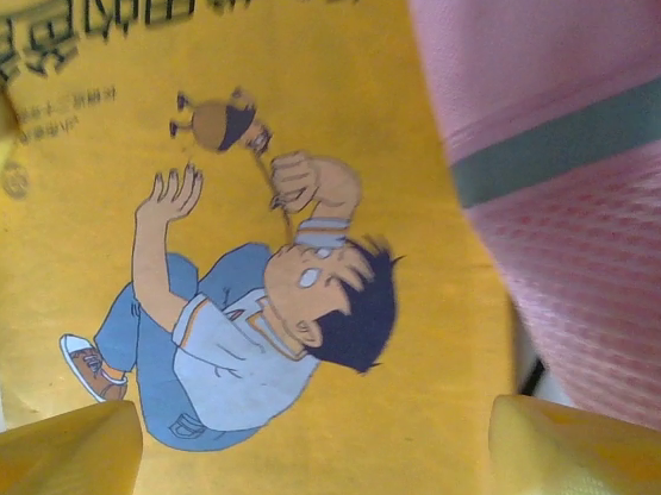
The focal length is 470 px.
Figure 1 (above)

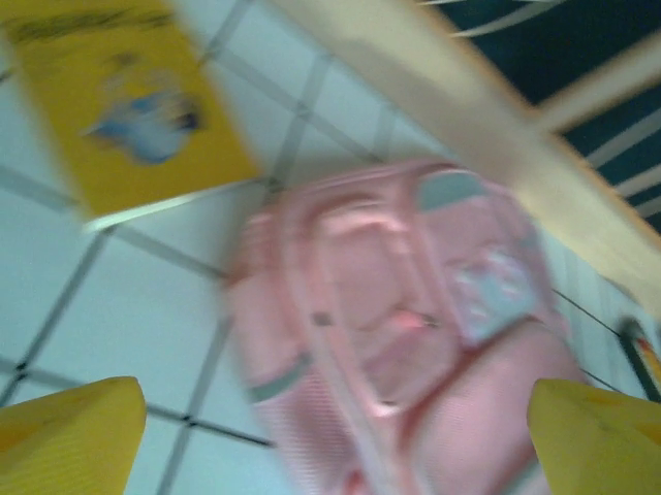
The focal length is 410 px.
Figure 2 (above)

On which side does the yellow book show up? left
